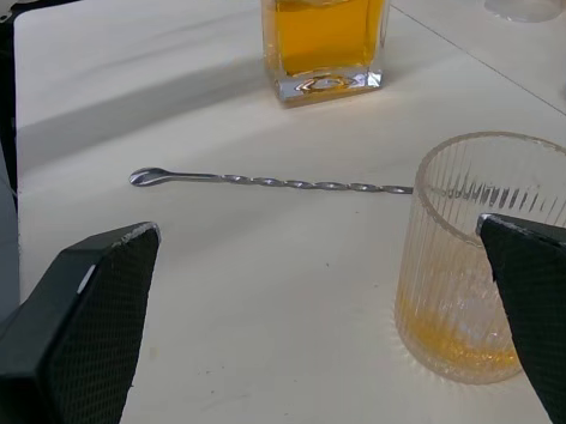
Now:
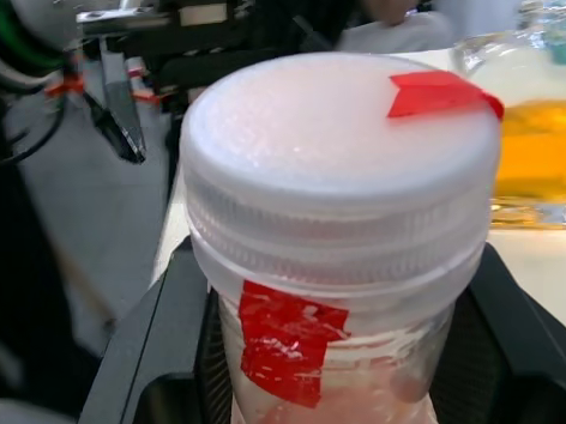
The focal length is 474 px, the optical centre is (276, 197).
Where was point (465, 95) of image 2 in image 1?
moved
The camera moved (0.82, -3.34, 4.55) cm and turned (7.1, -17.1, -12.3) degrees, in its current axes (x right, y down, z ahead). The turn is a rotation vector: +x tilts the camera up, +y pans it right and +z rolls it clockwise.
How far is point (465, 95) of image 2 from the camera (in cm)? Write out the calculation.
Same point in image 1: it moved, so can't triangulate
Depth ≈ 6.0 cm
